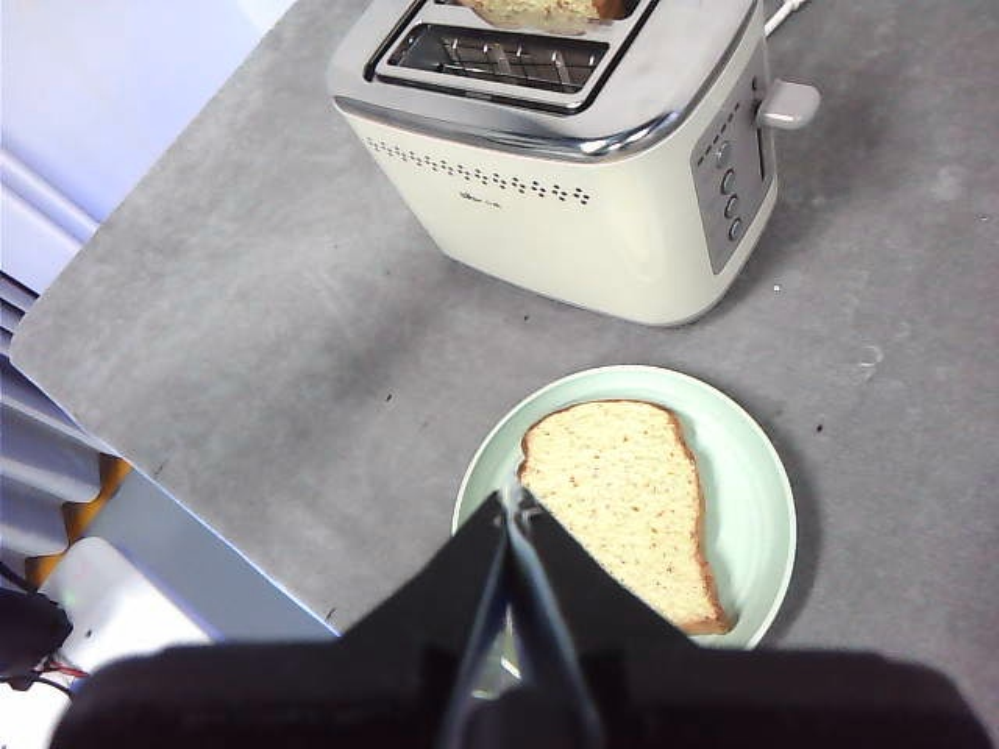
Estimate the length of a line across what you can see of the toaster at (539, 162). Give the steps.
Actual size ≈ 25.2 cm
Edge pixels: (378, 162), (775, 162)
Size in pixels = 775 - 378 = 397 px
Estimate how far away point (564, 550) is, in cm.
10.3
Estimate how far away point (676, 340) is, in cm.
47.6
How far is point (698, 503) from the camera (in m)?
0.400
